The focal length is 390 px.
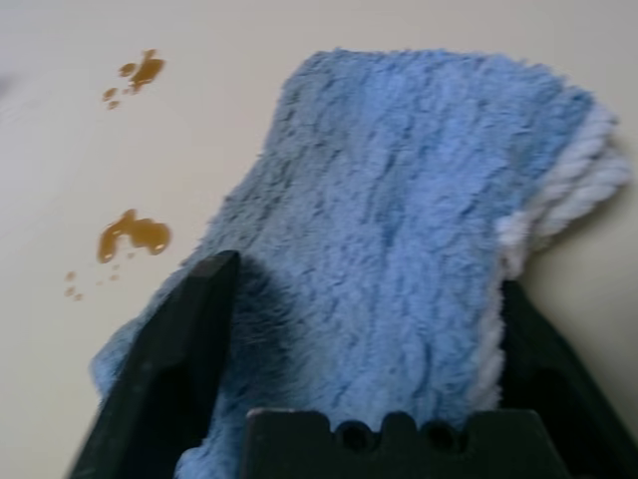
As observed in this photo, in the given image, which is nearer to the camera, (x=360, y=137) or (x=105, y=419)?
(x=105, y=419)

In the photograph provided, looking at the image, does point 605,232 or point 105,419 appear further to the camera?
point 605,232

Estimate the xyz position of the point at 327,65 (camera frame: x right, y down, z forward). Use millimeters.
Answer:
(5, -63, 141)

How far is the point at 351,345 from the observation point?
101mm

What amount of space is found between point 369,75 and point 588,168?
0.232 feet

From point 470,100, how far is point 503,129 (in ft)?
0.05

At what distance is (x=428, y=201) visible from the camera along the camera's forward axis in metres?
0.11

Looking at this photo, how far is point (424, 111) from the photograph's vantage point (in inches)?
4.59

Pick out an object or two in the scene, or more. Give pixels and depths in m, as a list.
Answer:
- light blue rag [369,180]: 0.117 m

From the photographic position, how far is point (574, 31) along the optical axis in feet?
0.45

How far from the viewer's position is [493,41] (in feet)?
0.49

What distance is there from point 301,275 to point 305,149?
0.04m

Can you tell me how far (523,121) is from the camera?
0.10 m

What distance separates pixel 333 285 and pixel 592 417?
0.206 ft

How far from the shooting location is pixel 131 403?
2.48 inches

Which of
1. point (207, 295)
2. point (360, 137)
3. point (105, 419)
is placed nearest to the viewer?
point (105, 419)

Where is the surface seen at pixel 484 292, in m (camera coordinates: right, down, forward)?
(0.039, 0.012, 0.090)

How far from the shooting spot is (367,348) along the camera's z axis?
0.10 m
